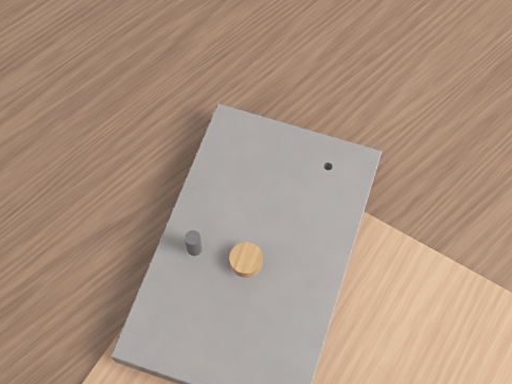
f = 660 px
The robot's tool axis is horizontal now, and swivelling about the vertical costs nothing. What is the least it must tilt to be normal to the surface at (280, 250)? approximately 90 degrees
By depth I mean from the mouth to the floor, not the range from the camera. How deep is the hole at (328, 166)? approximately 0.7 cm
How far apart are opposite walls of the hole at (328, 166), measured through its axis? approximately 0.5 cm
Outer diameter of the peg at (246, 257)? approximately 1.7 cm
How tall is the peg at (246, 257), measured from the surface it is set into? approximately 0.6 cm
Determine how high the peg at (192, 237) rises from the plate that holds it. approximately 1.5 cm
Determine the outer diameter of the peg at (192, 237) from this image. approximately 0.8 cm
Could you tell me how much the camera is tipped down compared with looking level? approximately 62 degrees
